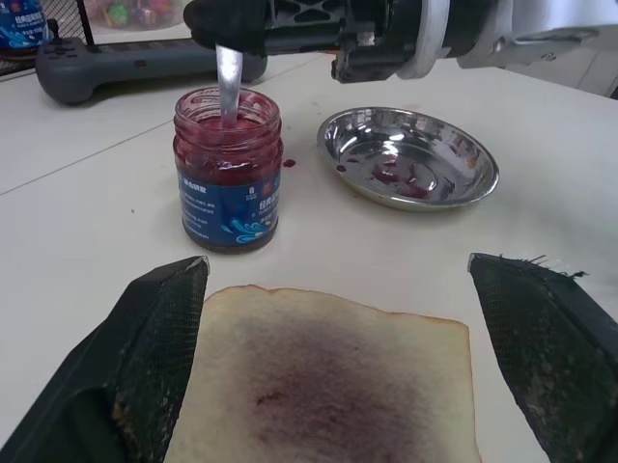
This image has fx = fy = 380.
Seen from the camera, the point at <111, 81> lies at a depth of 34.6 centimeters.
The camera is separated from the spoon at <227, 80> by 18.4 centimeters.
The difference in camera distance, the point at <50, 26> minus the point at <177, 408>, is 31.8 centimeters.
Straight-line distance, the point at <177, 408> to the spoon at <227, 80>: 15.4 centimeters.
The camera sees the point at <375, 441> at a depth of 14.7 centimeters.
